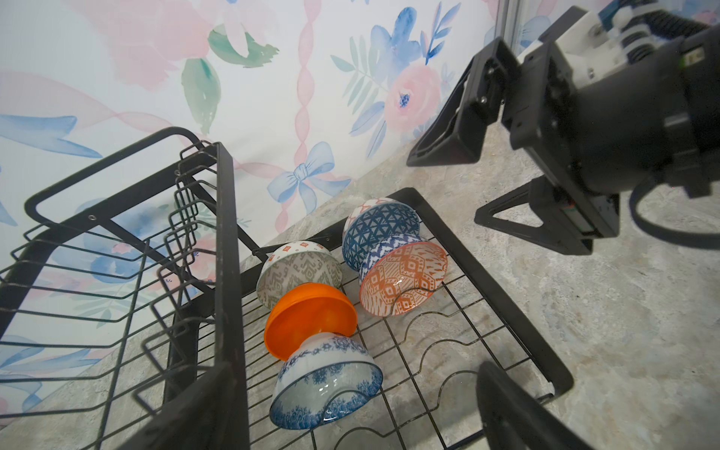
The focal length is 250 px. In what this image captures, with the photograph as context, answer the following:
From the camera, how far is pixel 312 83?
1.354 feet

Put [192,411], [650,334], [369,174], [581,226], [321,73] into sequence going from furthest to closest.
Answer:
1. [369,174]
2. [321,73]
3. [650,334]
4. [581,226]
5. [192,411]

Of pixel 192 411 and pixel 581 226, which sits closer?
pixel 192 411

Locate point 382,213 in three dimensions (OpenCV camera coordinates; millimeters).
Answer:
(35, -21, 313)

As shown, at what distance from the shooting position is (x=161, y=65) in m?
0.312

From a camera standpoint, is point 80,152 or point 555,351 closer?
point 555,351

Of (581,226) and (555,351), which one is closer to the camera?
(581,226)

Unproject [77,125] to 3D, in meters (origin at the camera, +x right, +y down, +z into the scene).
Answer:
(-0.332, -0.120, 0.302)

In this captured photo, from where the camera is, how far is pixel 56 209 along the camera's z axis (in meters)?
0.334

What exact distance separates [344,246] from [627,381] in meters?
0.326

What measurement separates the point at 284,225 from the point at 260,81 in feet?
0.835

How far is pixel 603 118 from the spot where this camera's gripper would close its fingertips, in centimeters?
15.9

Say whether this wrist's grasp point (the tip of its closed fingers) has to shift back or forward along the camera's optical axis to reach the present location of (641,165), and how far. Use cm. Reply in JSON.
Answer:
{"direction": "forward", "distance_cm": 2.0}

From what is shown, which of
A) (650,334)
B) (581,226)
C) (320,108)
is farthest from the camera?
(320,108)

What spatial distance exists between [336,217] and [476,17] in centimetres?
46.1

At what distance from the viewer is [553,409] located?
258 millimetres

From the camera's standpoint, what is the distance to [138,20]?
0.284 metres

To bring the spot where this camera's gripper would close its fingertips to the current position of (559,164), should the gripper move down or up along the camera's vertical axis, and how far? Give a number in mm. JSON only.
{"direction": "up", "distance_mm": 82}

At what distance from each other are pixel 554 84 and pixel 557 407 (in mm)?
291

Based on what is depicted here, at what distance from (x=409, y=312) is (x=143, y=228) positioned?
42.6 centimetres

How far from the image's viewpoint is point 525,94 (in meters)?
0.133

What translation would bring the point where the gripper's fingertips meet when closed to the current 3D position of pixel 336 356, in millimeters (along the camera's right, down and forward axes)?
(-16, 52, 131)

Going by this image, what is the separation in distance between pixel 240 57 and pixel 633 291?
568mm

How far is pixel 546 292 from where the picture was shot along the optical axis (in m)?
0.321

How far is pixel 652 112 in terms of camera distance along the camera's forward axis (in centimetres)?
10.7

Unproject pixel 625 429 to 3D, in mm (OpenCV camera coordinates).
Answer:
(256, 174, 237)

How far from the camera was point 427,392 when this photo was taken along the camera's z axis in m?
0.295
